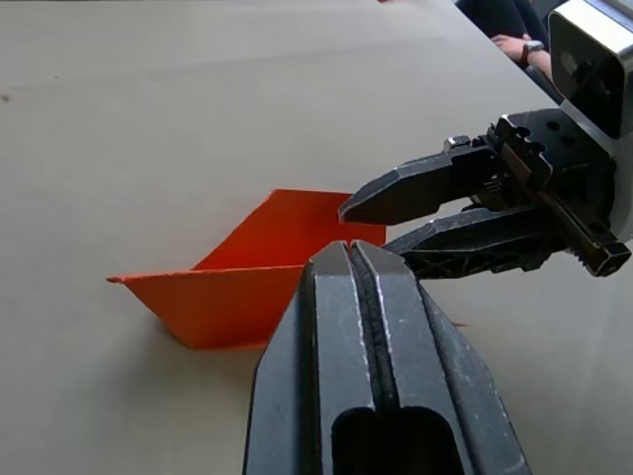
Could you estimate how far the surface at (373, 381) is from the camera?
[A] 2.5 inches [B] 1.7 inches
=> [A] 2.5 inches
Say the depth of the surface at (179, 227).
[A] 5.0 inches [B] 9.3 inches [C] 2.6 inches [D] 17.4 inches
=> [B] 9.3 inches
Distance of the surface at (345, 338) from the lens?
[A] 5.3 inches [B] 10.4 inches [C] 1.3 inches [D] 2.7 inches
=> [D] 2.7 inches
